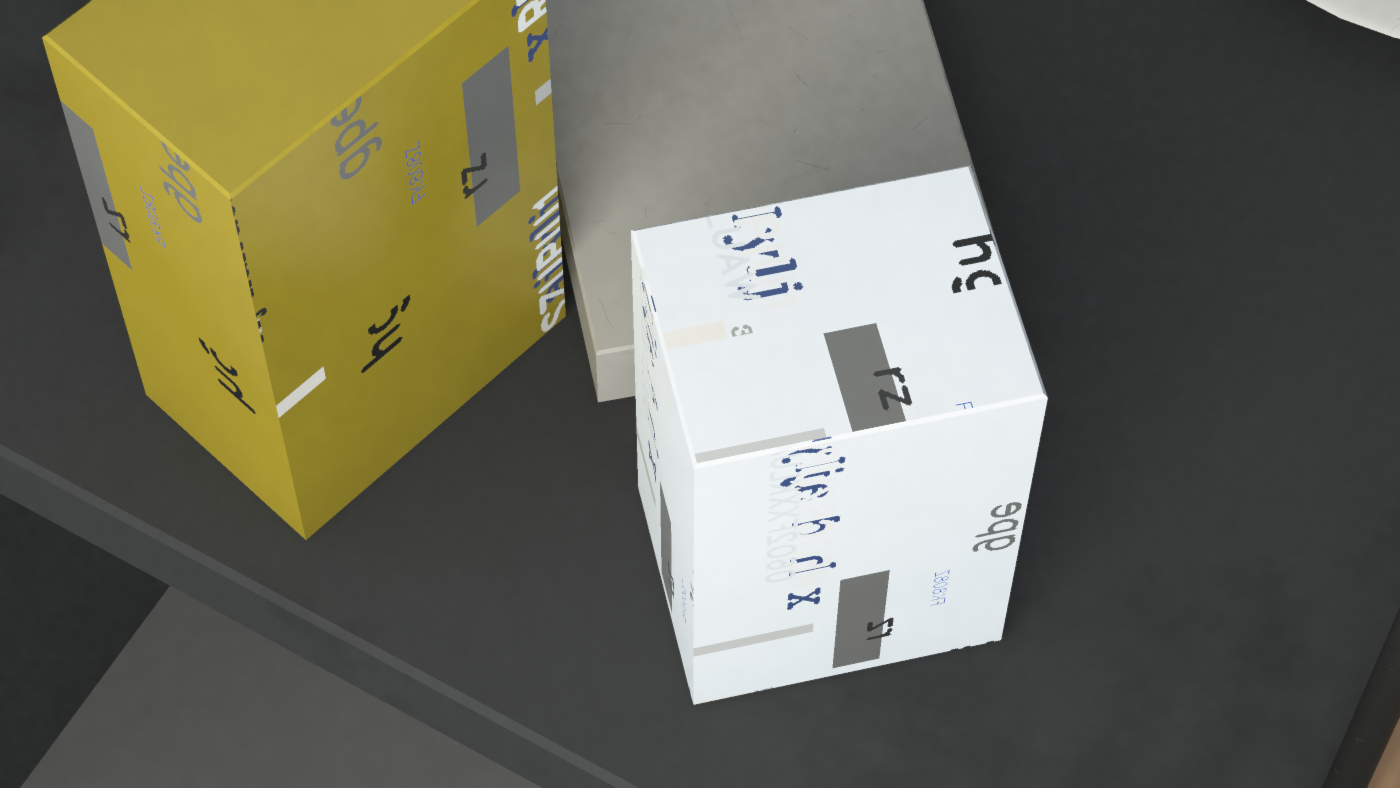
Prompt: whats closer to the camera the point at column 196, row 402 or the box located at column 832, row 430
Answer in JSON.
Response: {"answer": "box located at column 832, row 430"}

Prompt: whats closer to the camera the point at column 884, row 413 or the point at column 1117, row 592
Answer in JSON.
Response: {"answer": "point at column 884, row 413"}

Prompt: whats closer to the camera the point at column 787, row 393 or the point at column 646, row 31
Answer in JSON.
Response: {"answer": "point at column 787, row 393"}

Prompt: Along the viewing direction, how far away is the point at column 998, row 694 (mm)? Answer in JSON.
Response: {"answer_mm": 784}

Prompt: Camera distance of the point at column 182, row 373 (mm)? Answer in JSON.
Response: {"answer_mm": 787}

